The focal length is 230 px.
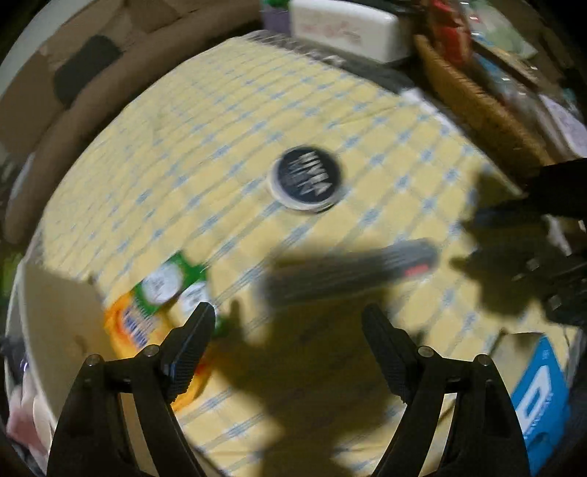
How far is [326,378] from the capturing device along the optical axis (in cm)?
13.2

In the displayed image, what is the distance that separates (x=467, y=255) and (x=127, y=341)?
280 millimetres

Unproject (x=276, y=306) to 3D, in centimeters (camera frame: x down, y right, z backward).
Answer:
(4.3, -0.9, -15.2)

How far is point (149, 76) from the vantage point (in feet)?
1.716

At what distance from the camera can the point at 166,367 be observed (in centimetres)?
6.3

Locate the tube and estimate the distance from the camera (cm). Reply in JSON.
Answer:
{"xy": [348, 270], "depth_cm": 15.3}

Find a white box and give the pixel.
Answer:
(55, 323)

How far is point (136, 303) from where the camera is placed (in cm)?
14.3

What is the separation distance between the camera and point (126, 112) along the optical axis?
0.272 m

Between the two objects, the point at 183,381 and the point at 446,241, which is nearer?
the point at 183,381

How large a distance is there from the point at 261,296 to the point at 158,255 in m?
0.100

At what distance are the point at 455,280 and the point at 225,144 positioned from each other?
237 mm

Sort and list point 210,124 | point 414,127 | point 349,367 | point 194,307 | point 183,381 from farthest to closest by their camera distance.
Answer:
point 210,124 > point 414,127 > point 194,307 > point 349,367 > point 183,381

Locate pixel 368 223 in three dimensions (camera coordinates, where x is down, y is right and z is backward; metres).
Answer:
(-0.015, 0.059, -0.161)

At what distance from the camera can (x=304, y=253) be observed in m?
0.161

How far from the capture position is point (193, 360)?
0.079 meters

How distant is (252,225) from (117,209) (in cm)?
17.0

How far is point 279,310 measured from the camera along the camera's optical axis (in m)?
0.151

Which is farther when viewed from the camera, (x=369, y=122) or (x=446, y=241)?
(x=369, y=122)
